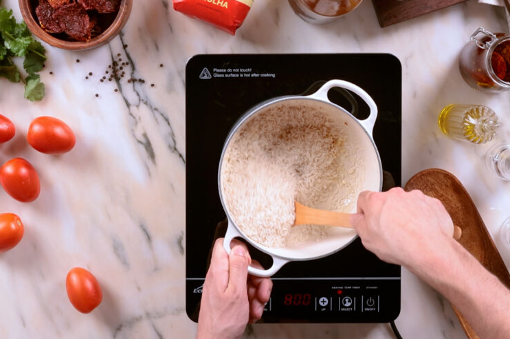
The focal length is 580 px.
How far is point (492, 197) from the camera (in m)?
0.853
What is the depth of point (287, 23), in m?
0.838
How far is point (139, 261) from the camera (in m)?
0.831
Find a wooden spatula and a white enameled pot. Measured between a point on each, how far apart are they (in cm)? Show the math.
Wooden spatula: at (333, 218), depth: about 70.4 cm
White enameled pot: at (355, 141), depth: about 74.0 cm
Difference in the image plane: about 9.8 cm
Depth difference = 74.0 - 70.4 = 3.6 cm
Distance = sqrt(difference in the image plane^2 + depth difference^2) = sqrt(9.8^2 + 3.6^2) = 10.4 cm
